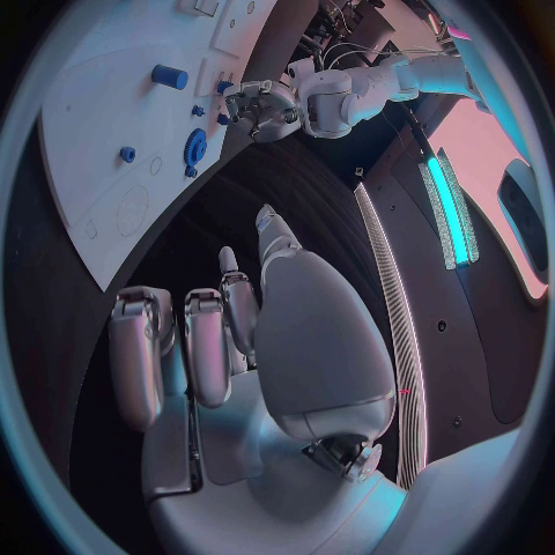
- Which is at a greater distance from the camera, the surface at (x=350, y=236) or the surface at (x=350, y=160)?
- I'd go with the surface at (x=350, y=160).
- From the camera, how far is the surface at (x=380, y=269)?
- Looks like 1.60 metres.
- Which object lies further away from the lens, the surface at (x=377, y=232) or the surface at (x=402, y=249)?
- My answer is the surface at (x=377, y=232).
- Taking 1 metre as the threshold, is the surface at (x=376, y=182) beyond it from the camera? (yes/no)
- Yes.
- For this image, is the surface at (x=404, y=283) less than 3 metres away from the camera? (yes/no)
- Yes.
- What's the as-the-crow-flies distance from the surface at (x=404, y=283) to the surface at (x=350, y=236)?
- 0.71 metres or so.
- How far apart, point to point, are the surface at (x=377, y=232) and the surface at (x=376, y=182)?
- 1.05 metres
